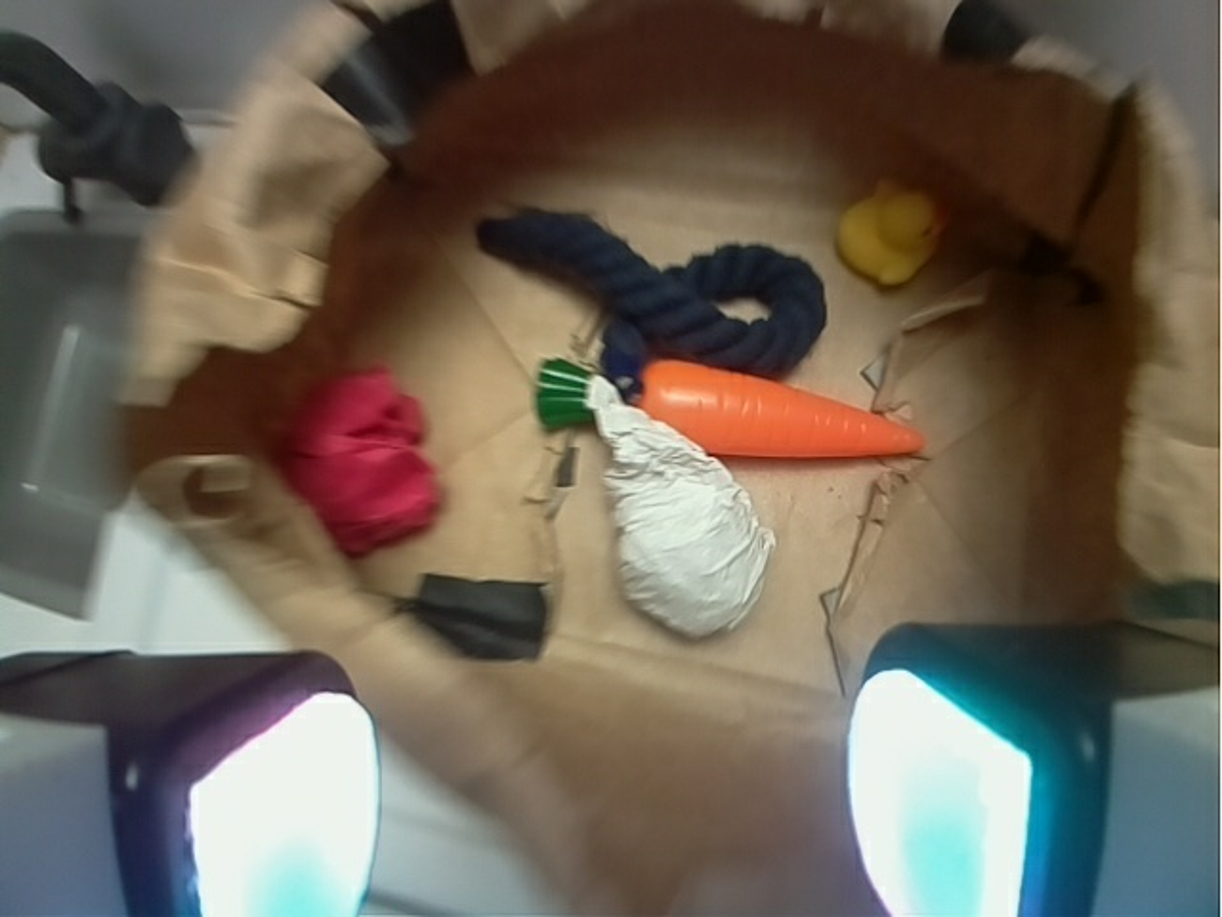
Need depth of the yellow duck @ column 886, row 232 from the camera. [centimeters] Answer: 21.4 centimeters
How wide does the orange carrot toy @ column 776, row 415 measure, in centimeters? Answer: 2.4 centimeters
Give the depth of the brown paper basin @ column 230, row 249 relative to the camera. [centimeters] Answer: 14.1 centimeters
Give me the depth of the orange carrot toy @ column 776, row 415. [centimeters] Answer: 20.8 centimeters
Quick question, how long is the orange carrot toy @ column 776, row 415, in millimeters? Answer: 96 millimeters
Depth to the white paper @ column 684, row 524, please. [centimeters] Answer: 17.8 centimeters
